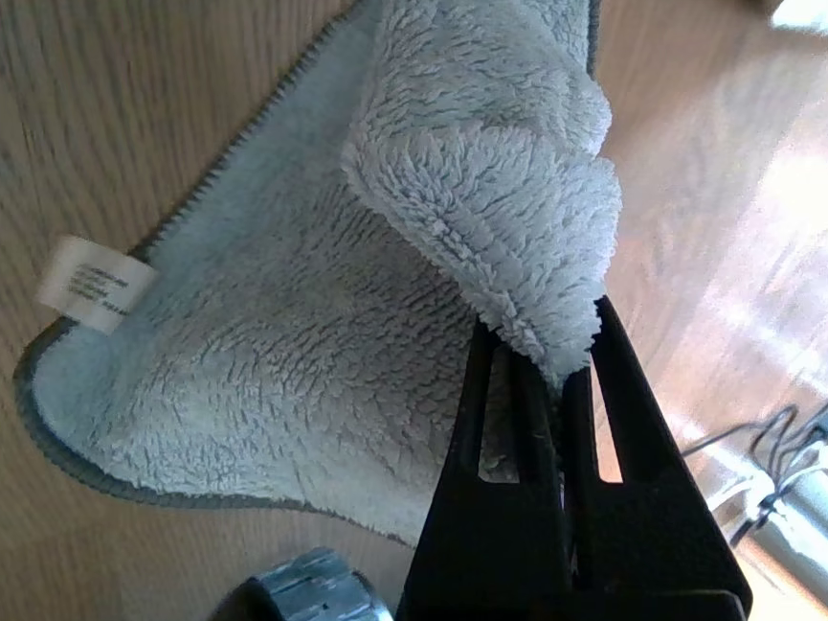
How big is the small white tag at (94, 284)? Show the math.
Actual size: about 3.2 cm
Opposite edges: (78, 321), (111, 249)
Size in pixels = sqrt((111 - 78)^2 + (321 - 249)^2) = 79 px
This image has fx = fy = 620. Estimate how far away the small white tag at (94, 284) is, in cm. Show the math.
Distance from the camera = focal length * actual size / size in pixels = 620 * 3.2 / 79 = 25.1 cm
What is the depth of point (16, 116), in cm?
19.5
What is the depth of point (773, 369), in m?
0.834
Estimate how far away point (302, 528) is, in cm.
41.7
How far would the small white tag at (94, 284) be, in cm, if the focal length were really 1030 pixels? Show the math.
Distance from the camera = focal length * actual size / size in pixels = 1030 * 3.2 / 79 = 41.7 cm
